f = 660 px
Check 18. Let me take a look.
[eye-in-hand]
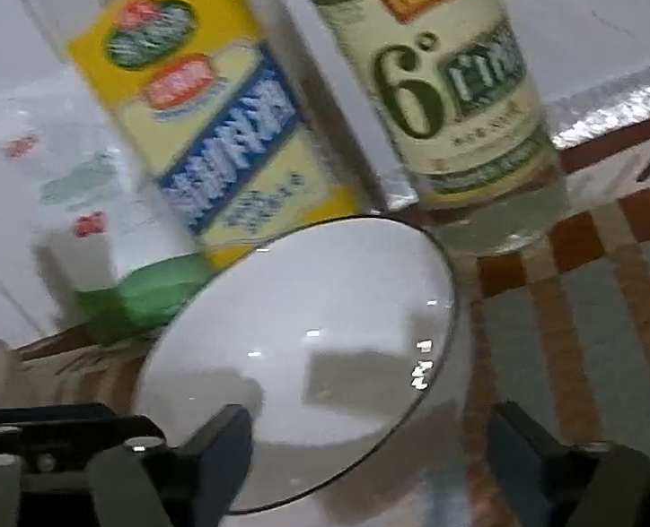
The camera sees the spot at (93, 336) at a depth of 37 centimetres.
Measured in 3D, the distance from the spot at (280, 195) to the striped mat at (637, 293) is 15 centimetres.
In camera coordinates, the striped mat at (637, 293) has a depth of 23 centimetres.
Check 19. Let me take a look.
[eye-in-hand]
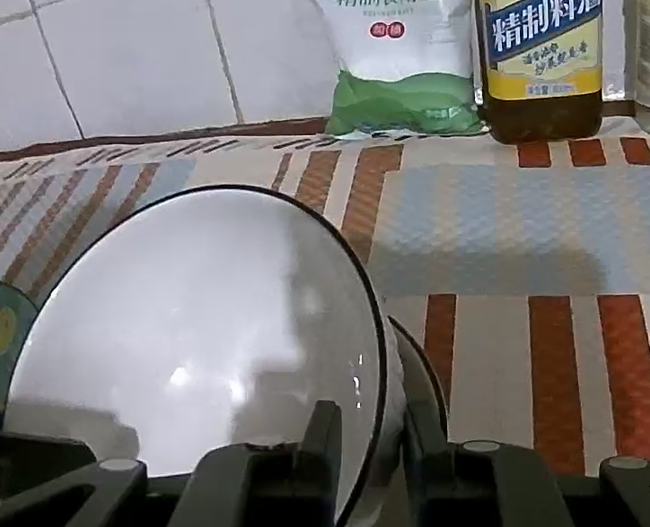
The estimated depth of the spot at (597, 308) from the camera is 29 centimetres.
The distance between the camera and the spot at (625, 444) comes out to 24 centimetres.
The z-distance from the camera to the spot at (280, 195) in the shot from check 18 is 28 centimetres.
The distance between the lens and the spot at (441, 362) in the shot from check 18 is 17 centimetres.
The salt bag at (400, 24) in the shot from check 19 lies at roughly 40 centimetres from the camera.
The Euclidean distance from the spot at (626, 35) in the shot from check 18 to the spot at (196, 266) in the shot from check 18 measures 24 centimetres.
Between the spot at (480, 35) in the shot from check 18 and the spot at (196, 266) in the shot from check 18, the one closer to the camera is the spot at (480, 35) in the shot from check 18.
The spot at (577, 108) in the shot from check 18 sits 30 centimetres from the camera.
